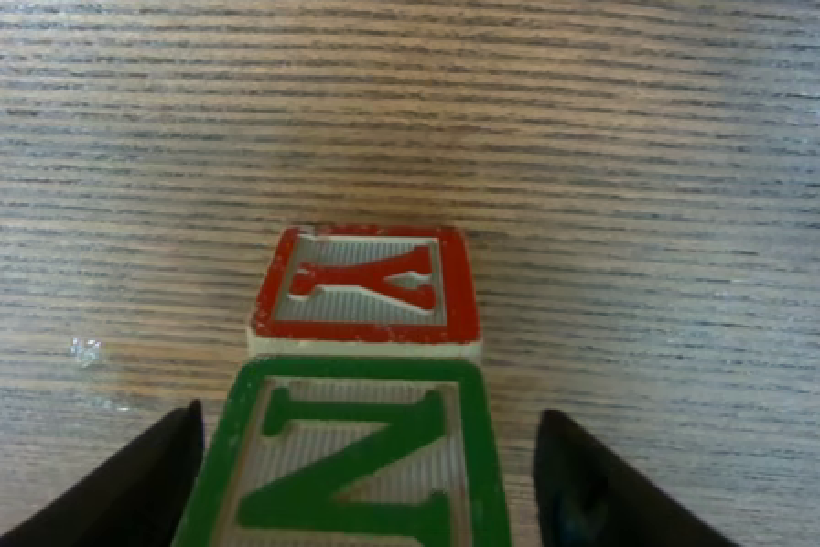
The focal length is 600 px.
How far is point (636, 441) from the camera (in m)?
0.12
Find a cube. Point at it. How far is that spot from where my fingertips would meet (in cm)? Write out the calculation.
Where the fingertips would meet: pixel (366, 437), depth: about 9.5 cm
Cube: pixel (350, 467), depth: about 6.0 cm
Ahead = object depth - fingertip depth = 6.0 - 9.5 = -3.5 cm
Right of the fingertips: about -0.2 cm
Down from the fingertips: about -1.0 cm
Distance = sqrt(ahead^2 + right^2 + down^2) = sqrt((-3.5)^2 + (-0.2)^2 + (-1.0)^2) = 3.6 cm
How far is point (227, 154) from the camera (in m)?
0.10
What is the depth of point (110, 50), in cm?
8.9
